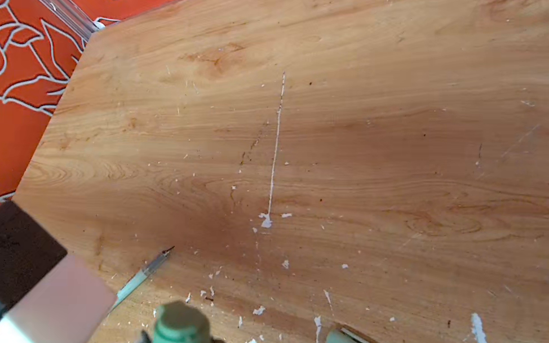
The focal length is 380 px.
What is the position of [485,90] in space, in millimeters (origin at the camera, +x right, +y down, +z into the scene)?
(159, -62, 346)

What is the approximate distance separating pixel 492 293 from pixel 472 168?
0.08m

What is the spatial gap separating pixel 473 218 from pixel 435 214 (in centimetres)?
2.2

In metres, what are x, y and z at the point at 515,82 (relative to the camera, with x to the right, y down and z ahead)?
(0.176, -0.066, 0.340)

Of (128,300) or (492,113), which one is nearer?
(492,113)

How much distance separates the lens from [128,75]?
2.072 feet

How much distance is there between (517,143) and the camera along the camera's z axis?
1.051ft

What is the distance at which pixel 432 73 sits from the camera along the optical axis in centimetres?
37.3

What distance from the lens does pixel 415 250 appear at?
31.7 centimetres

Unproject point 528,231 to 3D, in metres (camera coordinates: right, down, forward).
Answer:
(0.157, 0.035, 0.295)

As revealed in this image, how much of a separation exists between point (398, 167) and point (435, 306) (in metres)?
0.10

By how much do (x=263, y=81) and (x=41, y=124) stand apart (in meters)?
0.56

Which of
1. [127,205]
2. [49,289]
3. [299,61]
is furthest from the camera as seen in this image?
[127,205]

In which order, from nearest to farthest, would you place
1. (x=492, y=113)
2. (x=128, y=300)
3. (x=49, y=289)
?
1. (x=49, y=289)
2. (x=492, y=113)
3. (x=128, y=300)

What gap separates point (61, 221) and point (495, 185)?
53.3 cm

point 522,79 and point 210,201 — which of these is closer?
point 522,79

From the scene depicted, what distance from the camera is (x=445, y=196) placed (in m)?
0.33

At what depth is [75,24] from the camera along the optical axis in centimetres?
78.0

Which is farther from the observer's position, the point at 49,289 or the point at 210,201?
the point at 210,201

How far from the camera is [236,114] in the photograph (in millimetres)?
461

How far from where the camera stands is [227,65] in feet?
1.67

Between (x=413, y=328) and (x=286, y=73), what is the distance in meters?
0.27

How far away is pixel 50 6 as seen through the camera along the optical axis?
2.409 feet
